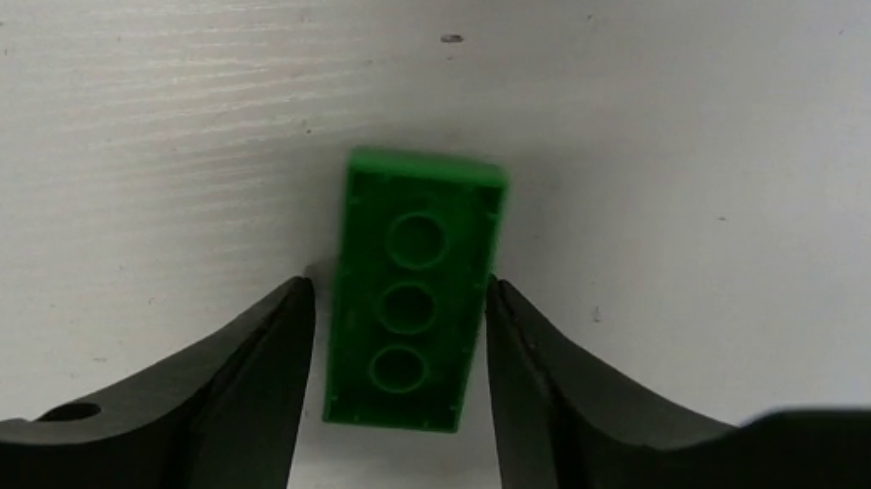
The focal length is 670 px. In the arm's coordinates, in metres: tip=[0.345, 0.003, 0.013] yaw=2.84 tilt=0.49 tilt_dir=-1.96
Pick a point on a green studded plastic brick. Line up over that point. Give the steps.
Green studded plastic brick: at (421, 212)
Going straight down, the gripper lands at: (399, 295)
Gap right in the picture ≈ 0.004 m
Gap up in the picture ≈ 0.024 m
Picture right, in the arm's axes = (cos(yaw), sin(yaw)) = (cos(2.84), sin(2.84)) = (-0.955, 0.297)
Picture up, in the arm's axes = (-sin(yaw), cos(yaw)) = (-0.297, -0.955)
Move = gap right * picture right + gap up * picture up = 0.004 * (-0.955, 0.297) + 0.024 * (-0.297, -0.955) = (-0.011, -0.022) m
Goal = tip + move = (0.345, 0.003) + (-0.011, -0.022) = (0.334, -0.019) m
Distance to move = sqrt((-0.011)^2 + (-0.022)^2) = 0.025 m
Lined up already (within 0.02 m)? 0.025 >= 0.02, so no
